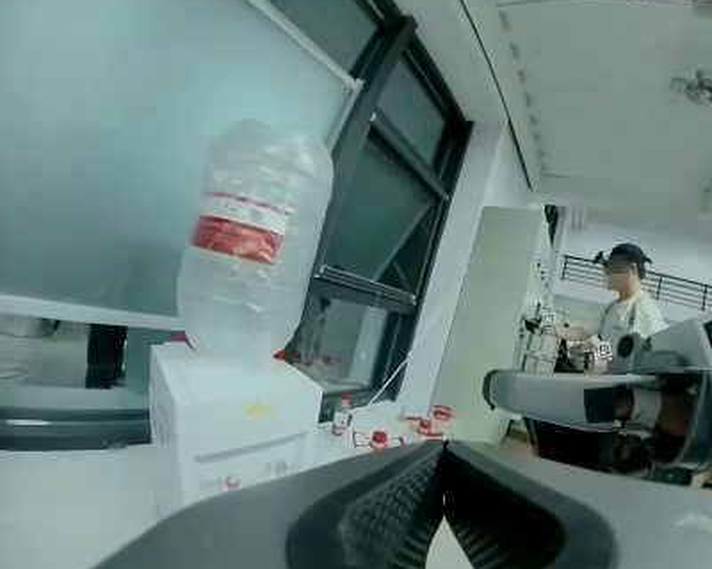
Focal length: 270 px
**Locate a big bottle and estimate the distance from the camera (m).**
(250, 240), 0.47 metres

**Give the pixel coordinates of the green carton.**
I can't spot any green carton.

